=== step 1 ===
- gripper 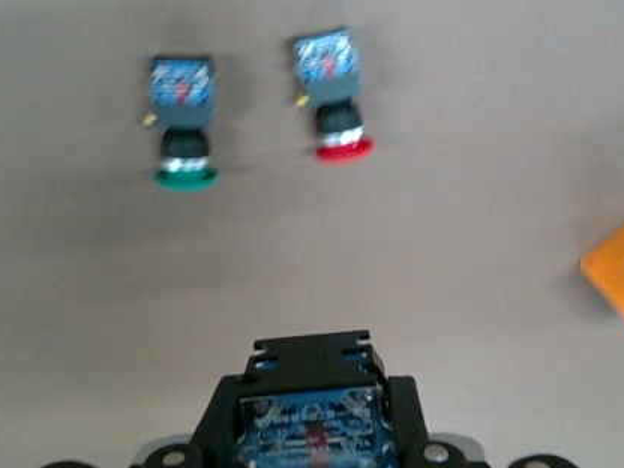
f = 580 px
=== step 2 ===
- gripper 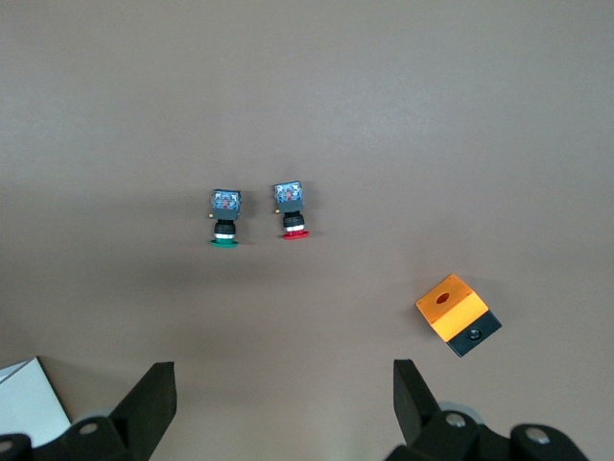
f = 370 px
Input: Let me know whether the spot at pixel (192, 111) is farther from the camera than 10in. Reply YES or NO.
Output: YES
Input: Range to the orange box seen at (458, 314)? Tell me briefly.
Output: 18.9in or so.
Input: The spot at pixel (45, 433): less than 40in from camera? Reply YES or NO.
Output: YES
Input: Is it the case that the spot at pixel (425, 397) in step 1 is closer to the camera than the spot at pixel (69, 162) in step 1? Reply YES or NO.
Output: NO
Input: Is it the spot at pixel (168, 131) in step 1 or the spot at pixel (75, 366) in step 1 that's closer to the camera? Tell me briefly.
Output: the spot at pixel (168, 131) in step 1
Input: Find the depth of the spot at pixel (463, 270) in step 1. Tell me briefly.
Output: About 16.9in from the camera.
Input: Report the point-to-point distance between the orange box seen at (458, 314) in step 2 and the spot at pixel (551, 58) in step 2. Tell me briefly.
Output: 14.1in
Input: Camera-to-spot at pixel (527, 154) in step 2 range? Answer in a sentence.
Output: I'd say 20.0in.
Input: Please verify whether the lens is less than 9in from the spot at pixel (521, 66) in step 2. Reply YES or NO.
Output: NO
